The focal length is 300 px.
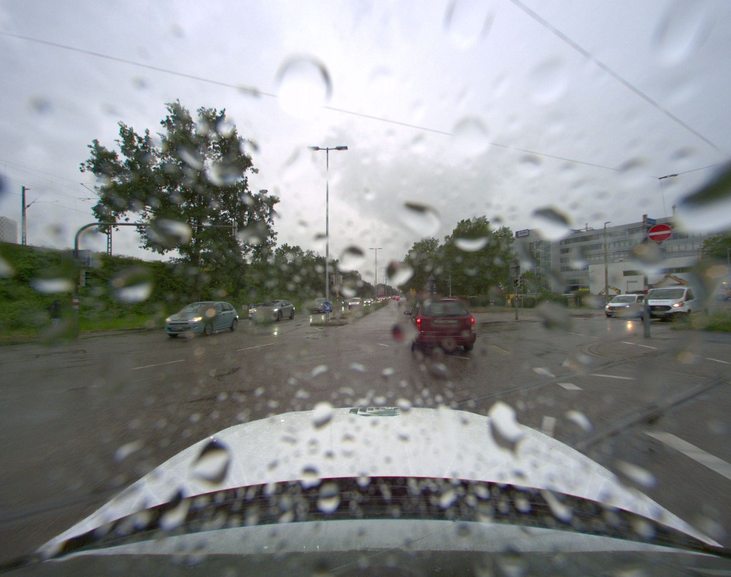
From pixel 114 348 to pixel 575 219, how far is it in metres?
17.1

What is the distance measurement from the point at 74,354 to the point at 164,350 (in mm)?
2437

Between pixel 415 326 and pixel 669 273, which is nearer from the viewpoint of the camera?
pixel 415 326

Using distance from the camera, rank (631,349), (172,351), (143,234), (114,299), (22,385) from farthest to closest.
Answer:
(143,234) → (114,299) → (172,351) → (631,349) → (22,385)

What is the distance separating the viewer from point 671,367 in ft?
19.6

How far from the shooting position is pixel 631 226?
1066 centimetres

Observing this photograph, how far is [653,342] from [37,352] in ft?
62.9

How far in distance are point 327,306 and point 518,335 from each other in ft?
33.6

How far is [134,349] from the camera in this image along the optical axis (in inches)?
388

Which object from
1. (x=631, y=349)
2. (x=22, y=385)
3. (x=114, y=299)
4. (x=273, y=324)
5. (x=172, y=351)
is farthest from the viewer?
(x=114, y=299)

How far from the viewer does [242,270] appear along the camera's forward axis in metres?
32.1

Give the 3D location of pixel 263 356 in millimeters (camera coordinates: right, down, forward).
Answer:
(-2643, 1756, 7915)

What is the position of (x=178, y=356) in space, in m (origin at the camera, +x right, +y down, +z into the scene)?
(-5.00, 1.81, 8.19)

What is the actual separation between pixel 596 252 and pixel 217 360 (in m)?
13.3

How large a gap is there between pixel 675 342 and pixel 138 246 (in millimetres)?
42814

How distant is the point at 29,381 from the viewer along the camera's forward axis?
19.3 ft

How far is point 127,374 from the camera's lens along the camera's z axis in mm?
6350

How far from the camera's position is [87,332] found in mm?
16258

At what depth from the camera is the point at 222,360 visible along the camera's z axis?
24.7ft

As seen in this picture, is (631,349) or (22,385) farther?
(631,349)

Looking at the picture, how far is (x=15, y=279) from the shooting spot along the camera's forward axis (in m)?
21.1

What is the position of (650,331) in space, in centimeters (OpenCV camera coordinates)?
(999, 149, 1044)

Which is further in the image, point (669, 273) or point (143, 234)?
point (669, 273)
